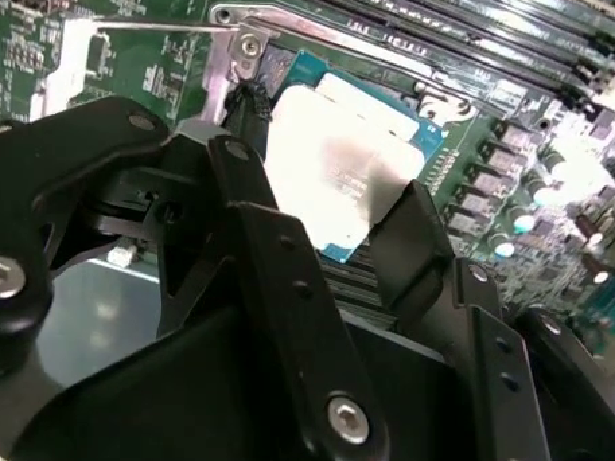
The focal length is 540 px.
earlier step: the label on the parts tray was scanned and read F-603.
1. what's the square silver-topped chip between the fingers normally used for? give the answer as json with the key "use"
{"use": "processing instructions and running programs in a computer"}
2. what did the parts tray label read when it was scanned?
it read F-603
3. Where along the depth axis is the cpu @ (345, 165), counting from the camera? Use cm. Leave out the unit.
14.9
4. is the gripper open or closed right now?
it's partly open, with a gap between its fingers.
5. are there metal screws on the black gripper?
yes, there are metal screws on it.
